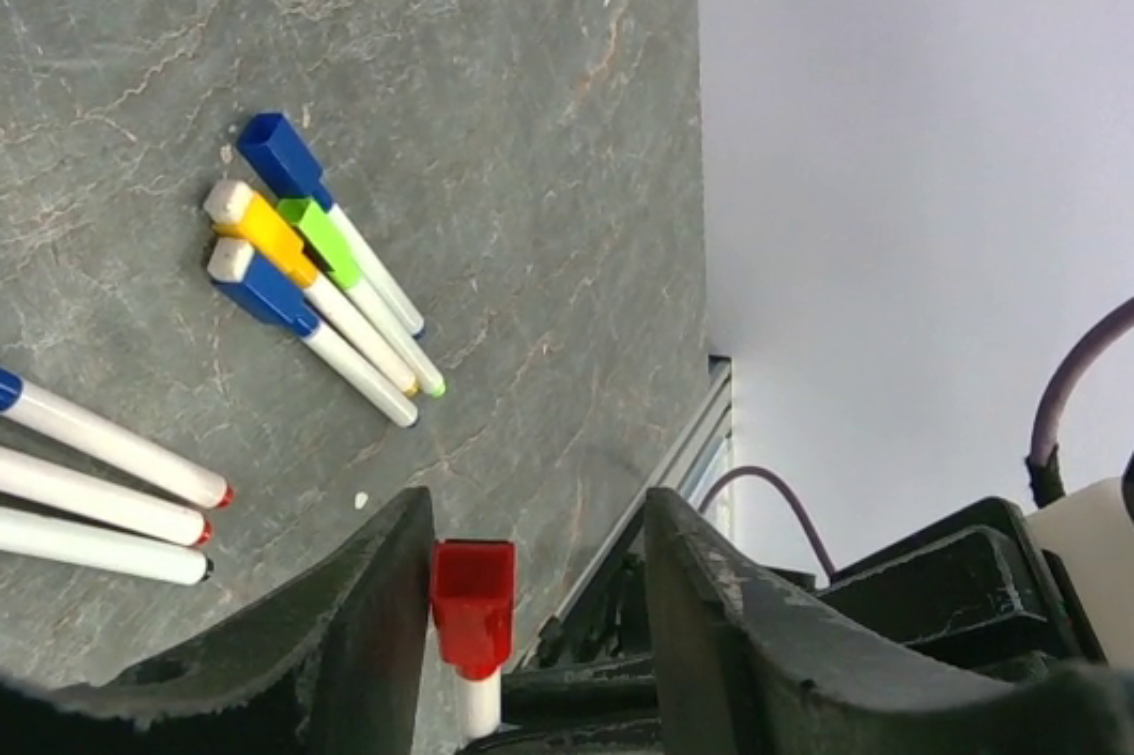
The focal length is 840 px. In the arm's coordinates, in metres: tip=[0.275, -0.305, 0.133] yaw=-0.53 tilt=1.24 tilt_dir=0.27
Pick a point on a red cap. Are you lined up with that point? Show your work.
Red cap: at (471, 572)
Going straight down, the gripper lands at: (101, 446)
Offset right in the image ≈ -0.020 m (measured in the arm's xy plane; from this camera angle, the point appears right of the landing spot)
Offset up in the image ≈ -0.007 m
Image right, in the arm's axes = (cos(yaw), sin(yaw)) = (cos(-0.53), sin(-0.53)) = (0.863, -0.506)
Image up, in the arm's axes = (-sin(yaw), cos(yaw)) = (0.506, 0.863)
Move = offset right · image right + offset up · image up = -0.020 · (0.863, -0.506) + (-0.007) · (0.506, 0.863) = (-0.021, 0.004) m
Target = tip + move = (0.275, -0.305) + (-0.021, 0.004) = (0.254, -0.301) m
Length of the move = √((-0.021)² + 0.004²) = 0.021 m
Lined up (within 0.02 m)? 0.021 ≥ 0.02, so no
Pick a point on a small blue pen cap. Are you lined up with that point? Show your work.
Small blue pen cap: at (242, 272)
Going straight down, the gripper lands at: (101, 446)
Offset right in the image ≈ 0.043 m
Offset up in the image ≈ 0.041 m
Image right, in the arm's axes = (cos(yaw), sin(yaw)) = (cos(-0.53), sin(-0.53)) = (0.863, -0.506)
Image up, in the arm's axes = (-sin(yaw), cos(yaw)) = (0.506, 0.863)
Move = offset right · image right + offset up · image up = 0.043 · (0.863, -0.506) + 0.041 · (0.506, 0.863) = (0.058, 0.014) m
Target = tip + move = (0.275, -0.305) + (0.058, 0.014) = (0.333, -0.291) m
Length of the move = √(0.058² + 0.014²) = 0.060 m
Lined up (within 0.02 m)? 0.060 ≥ 0.02, so no
